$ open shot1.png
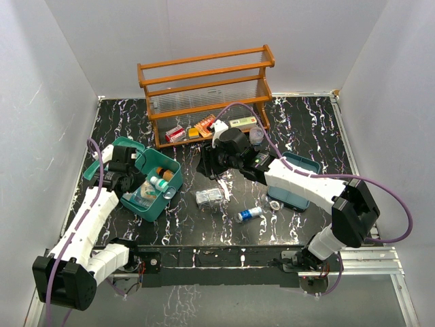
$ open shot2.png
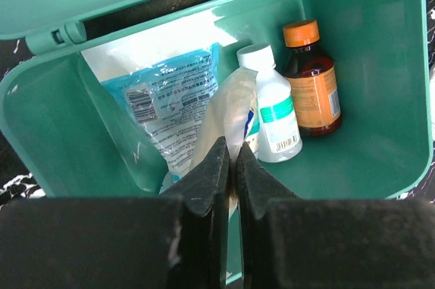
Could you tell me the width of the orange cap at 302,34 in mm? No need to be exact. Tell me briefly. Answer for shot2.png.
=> Approximately 27 mm.
